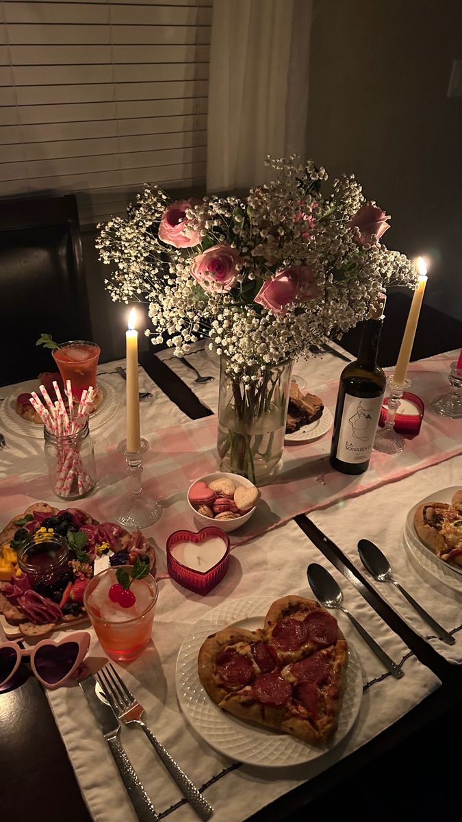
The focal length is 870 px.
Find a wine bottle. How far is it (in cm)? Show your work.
Pixel: (358, 403)
Opposite edges: (347, 472), (383, 300)
Size in the image = √((383 − 347)² + (472 − 300)²) = 176 px
Real size ≈ 28.8 cm
Depth = focal length × real size / size in the image = 870 × 28.8 / 176 = 142.4 cm
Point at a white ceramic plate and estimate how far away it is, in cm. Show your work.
Pixel: (238, 730)
Opposite edges: (183, 642), (324, 753)
Size in the image = √((324 − 183)² + (753 − 642)²) = 179 px
Real size ≈ 22.7 cm
Depth = focal length × real size / size in the image = 870 × 22.7 / 179 = 110.3 cm
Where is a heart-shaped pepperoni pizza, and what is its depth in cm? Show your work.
Pixel: (280, 670)
Opposite edges: (198, 663), (344, 675)
Size in the image = √((344 − 198)² + (675 − 663)²) = 146 px
Real size ≈ 19.1 cm
Depth = focal length × real size / size in the image = 870 × 19.1 / 146 = 113.8 cm
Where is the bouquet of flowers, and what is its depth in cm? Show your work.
Pixel: (254, 279)
Opposite edges: (114, 299), (398, 252)
Size in the image = √((398 − 114)² + (299 − 252)²) = 288 px
Real size ≈ 41.9 cm
Depth = focal length × real size / size in the image = 870 × 41.9 / 288 = 126.6 cm
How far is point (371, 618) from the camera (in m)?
1.237
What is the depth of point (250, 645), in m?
1.157
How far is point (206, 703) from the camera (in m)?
1.114
